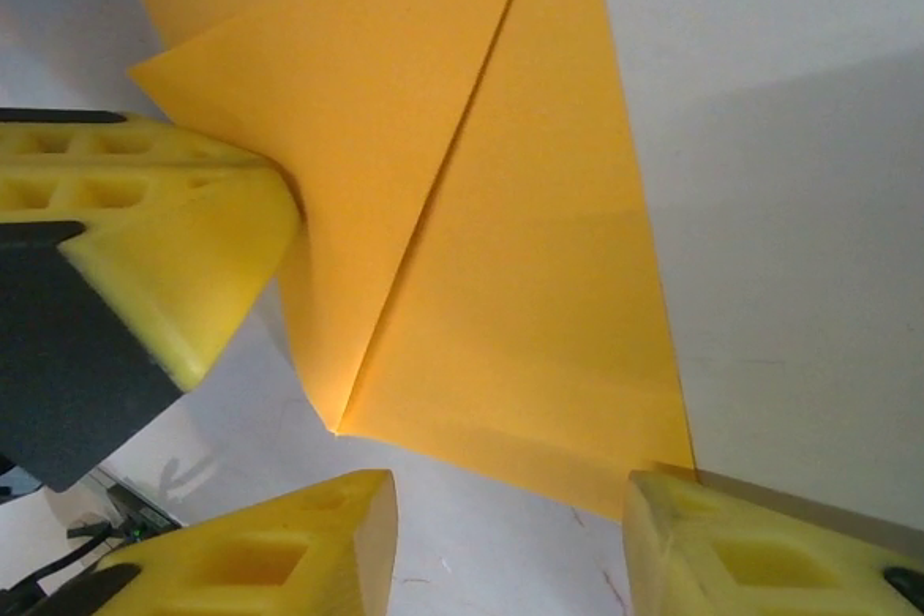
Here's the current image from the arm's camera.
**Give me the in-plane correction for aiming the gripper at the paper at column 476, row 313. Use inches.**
left: 0.2, up: 0.8

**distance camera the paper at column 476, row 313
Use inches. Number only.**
4.2

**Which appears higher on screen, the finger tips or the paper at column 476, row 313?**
the paper at column 476, row 313

